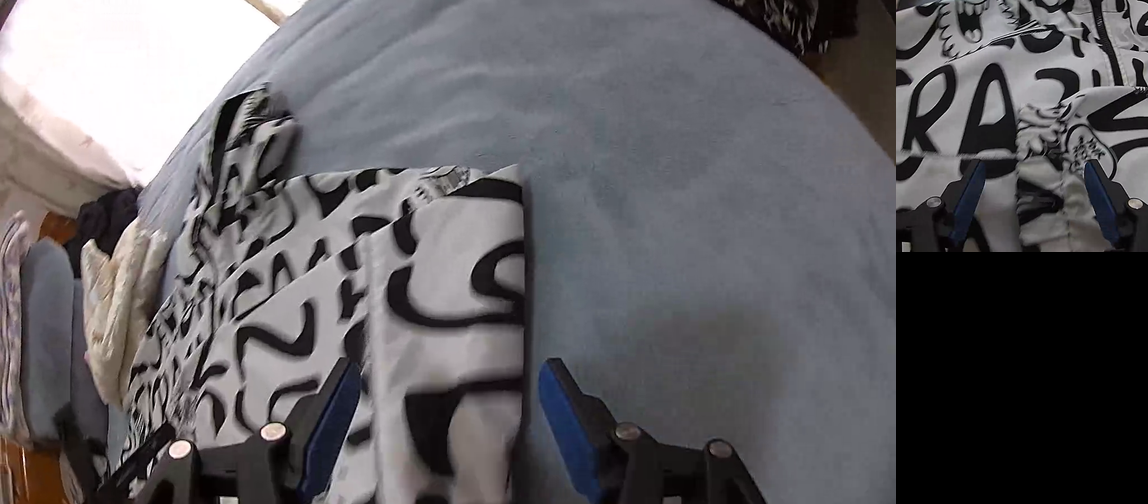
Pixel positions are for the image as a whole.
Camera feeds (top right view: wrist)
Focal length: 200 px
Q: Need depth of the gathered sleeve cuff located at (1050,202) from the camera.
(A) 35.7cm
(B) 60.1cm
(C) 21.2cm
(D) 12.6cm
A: (D) 12.6cm
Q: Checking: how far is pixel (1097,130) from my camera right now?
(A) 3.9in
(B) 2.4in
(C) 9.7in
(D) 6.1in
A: (D) 6.1in
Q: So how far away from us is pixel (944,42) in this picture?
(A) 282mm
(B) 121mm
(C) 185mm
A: (C) 185mm
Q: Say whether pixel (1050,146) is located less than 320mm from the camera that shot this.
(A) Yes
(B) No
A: (A) Yes
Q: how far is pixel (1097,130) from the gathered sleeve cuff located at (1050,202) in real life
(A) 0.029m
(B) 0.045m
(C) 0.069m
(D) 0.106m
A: (C) 0.069m
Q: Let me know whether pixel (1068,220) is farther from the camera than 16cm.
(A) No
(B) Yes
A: (A) No
